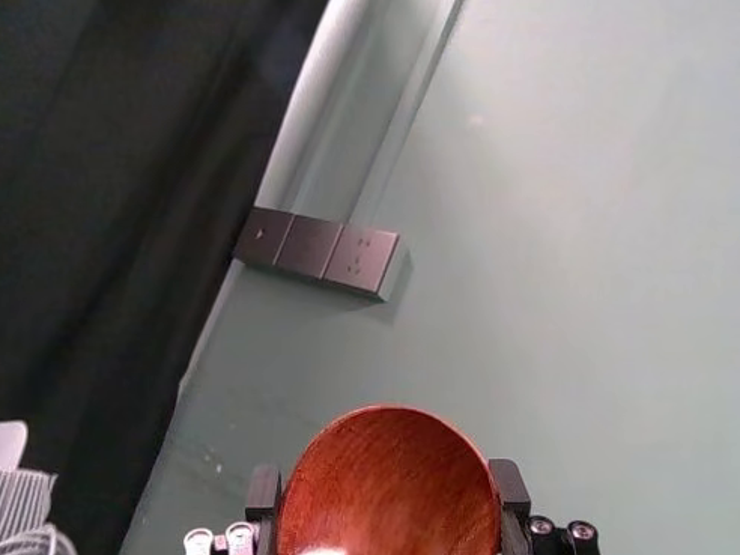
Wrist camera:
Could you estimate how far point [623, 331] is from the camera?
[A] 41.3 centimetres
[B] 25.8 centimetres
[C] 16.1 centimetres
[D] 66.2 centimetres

D

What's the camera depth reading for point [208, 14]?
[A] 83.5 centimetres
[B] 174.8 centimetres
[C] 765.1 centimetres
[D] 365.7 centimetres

A

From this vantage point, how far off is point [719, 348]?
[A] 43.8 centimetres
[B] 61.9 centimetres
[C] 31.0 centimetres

B

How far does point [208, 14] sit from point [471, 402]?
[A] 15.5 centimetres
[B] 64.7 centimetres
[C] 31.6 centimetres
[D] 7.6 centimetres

B

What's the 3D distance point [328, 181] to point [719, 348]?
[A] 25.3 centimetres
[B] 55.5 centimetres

B

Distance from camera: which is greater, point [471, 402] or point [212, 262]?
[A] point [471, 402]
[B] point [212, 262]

B

